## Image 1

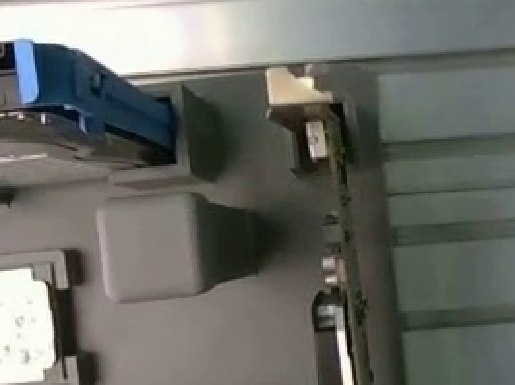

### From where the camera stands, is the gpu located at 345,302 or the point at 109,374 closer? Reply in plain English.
The gpu located at 345,302 is in front.

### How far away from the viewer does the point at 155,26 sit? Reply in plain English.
14.6 inches or so.

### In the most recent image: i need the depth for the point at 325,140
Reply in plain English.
Close to 10.6 inches.

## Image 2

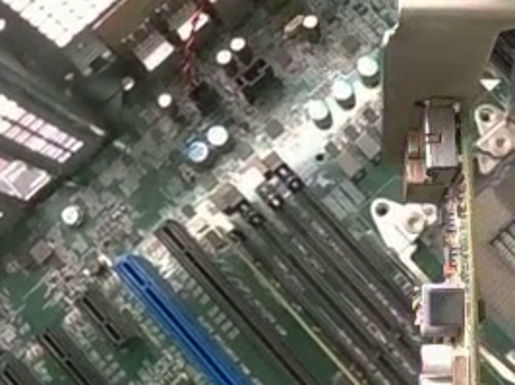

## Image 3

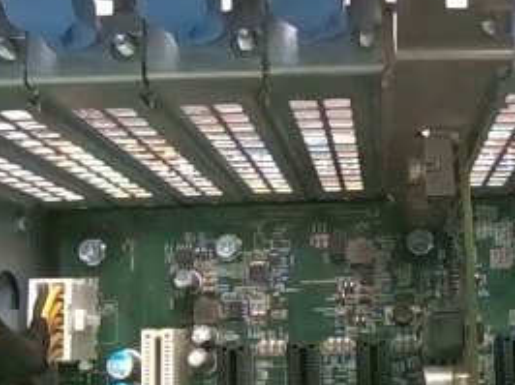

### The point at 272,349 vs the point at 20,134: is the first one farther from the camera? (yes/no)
yes

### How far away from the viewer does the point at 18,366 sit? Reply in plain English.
The point at 18,366 sits about 7.2 inches away.

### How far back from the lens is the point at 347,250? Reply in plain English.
9.0 inches from the camera.

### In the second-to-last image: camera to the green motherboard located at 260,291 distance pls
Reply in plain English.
11.8 inches.

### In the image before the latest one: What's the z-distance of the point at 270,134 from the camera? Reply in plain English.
I'd estimate 12.3 inches.

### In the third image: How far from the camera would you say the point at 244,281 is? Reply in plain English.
About 9.3 inches.

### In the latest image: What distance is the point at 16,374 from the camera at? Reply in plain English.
Looks like 7.2 inches.

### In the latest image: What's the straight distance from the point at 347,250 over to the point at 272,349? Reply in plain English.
roughly 1.5 inches

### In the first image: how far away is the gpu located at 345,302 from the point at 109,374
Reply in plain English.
I get 5.5 inches.

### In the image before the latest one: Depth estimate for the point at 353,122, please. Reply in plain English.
I'd say 12.0 inches.

